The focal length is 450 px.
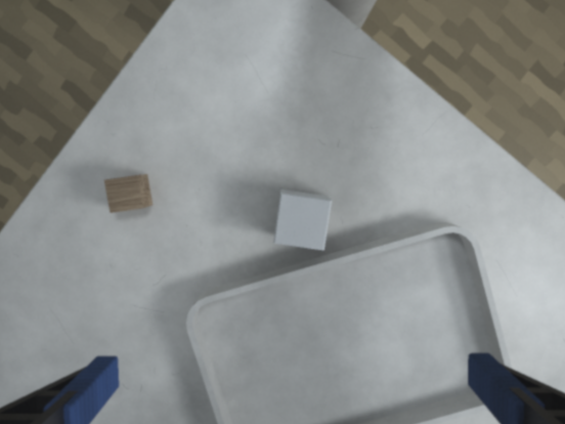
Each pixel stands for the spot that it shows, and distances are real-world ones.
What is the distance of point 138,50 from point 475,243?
396mm

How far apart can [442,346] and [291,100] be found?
0.312 metres

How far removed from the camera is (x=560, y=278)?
0.488 meters

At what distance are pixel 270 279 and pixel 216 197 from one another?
0.342ft

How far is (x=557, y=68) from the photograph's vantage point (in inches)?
47.27

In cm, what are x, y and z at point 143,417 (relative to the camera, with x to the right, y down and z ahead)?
(-15.5, 22.9, 51.2)

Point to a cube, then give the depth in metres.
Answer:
[302, 219], 0.434 metres

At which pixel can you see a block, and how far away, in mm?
(128,193), 449 mm

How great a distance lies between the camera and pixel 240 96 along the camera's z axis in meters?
0.470

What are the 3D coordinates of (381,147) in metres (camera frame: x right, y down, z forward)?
(0.104, -0.067, 0.474)

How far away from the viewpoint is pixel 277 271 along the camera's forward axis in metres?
0.478

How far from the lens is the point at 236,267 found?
49.1 cm

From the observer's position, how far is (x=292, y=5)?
45.9 centimetres

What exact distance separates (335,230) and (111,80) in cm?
97.2

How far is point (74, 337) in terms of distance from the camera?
502 mm

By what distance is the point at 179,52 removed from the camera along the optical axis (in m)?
0.465
